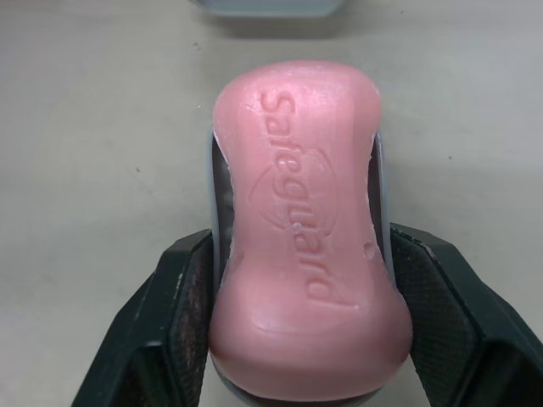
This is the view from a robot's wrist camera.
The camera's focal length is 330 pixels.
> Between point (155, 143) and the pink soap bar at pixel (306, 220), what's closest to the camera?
pink soap bar at pixel (306, 220)
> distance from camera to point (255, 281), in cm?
7.4
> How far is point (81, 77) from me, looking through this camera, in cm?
14.3
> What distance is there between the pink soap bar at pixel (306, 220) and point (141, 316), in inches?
1.5
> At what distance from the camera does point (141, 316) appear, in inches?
2.5
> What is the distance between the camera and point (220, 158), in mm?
96
